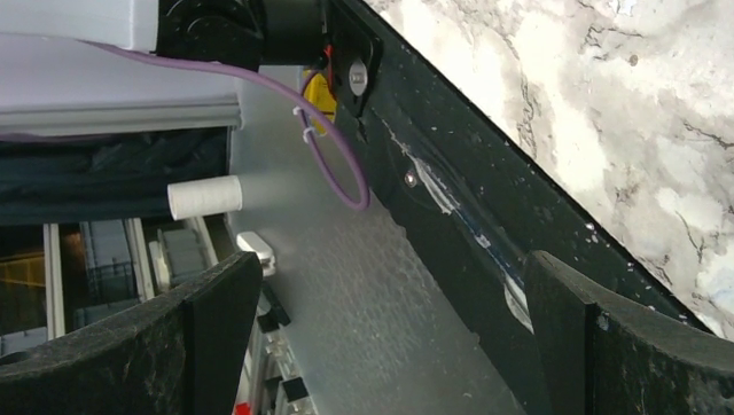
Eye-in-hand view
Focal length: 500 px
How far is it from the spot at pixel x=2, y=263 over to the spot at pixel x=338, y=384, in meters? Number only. 2.351
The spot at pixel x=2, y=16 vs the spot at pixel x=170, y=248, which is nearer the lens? spot at pixel x=2, y=16
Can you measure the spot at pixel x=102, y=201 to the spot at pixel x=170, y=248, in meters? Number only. 1.661
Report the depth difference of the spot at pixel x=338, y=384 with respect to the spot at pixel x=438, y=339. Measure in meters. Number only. 0.209
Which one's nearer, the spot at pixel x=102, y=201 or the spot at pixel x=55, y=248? spot at pixel x=102, y=201
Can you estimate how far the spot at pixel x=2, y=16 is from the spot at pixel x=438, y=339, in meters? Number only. 0.350
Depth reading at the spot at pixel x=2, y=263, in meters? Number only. 2.326
